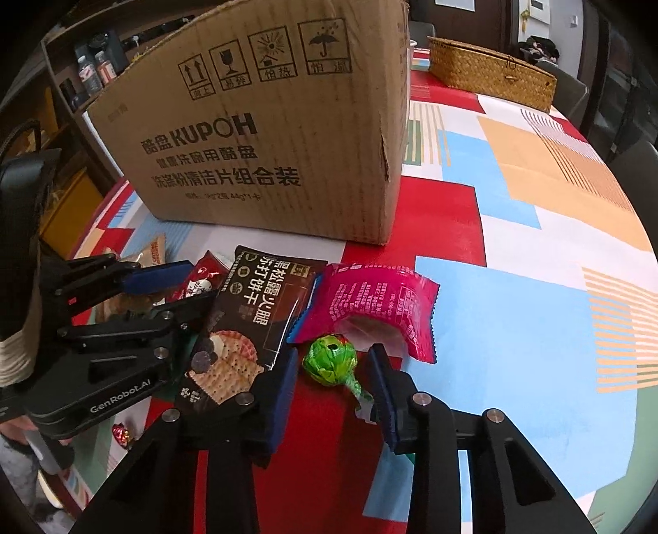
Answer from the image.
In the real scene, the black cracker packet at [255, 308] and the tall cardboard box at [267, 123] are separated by 9.5 centimeters, point to point.
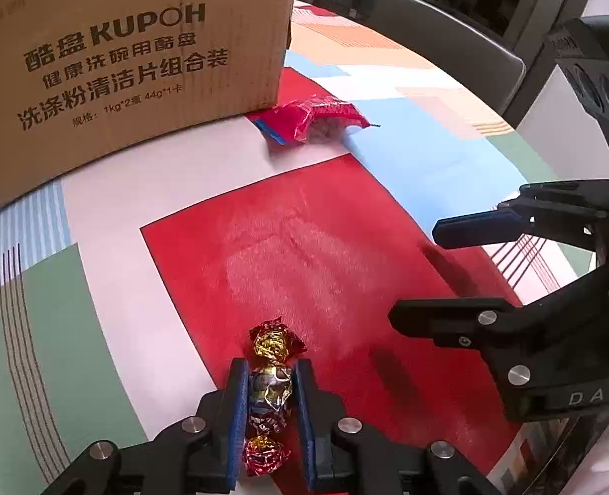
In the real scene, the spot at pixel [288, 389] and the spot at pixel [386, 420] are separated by 5.2 centimeters, point to point.
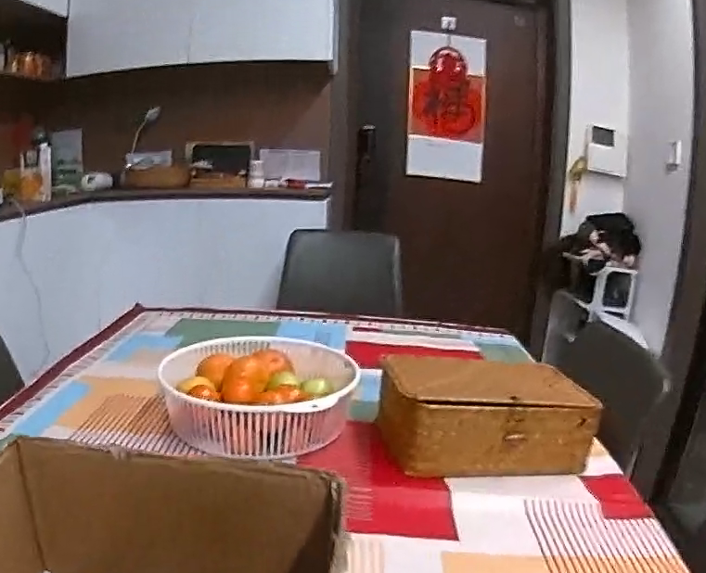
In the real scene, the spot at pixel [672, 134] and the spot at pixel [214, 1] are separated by 170.6 centimeters, point to point.
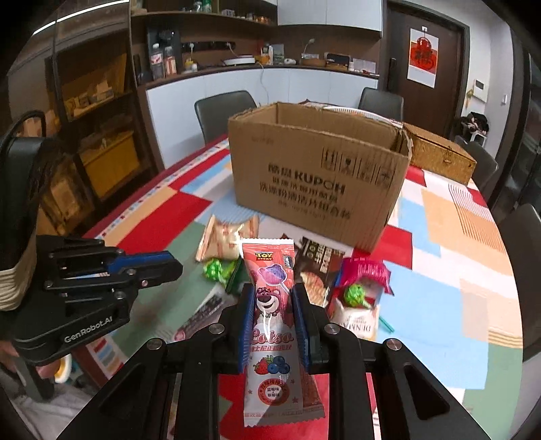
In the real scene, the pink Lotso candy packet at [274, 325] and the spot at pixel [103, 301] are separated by 9.3 centimeters, point to point.
